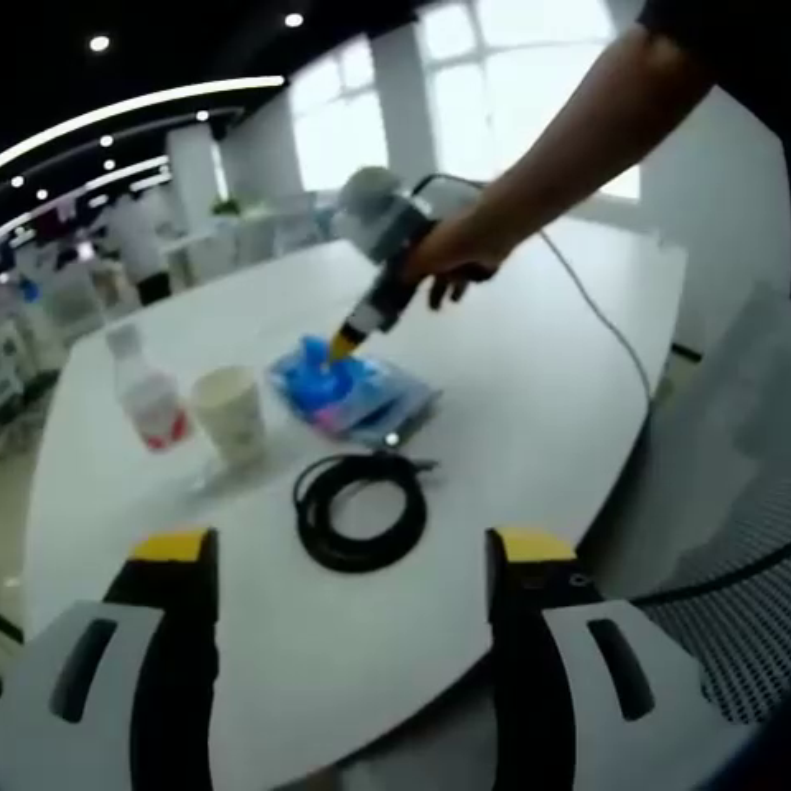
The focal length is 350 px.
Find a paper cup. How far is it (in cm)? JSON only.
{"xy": [224, 396], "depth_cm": 30.1}
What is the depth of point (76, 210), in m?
2.033
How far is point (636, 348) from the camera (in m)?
0.404
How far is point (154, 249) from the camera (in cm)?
230.2
